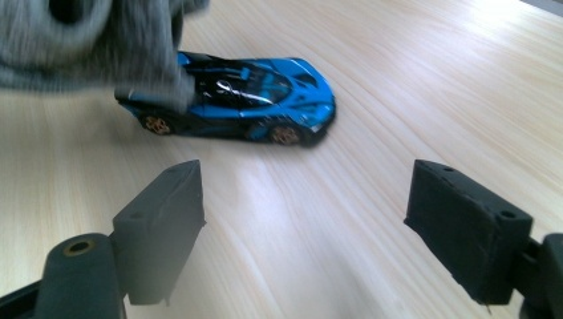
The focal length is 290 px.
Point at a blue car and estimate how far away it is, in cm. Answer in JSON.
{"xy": [233, 100], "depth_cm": 19.0}
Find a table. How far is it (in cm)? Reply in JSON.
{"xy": [399, 80], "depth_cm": 23.4}
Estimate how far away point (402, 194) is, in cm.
17.4
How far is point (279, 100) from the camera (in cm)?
19.2
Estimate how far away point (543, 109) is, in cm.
20.9
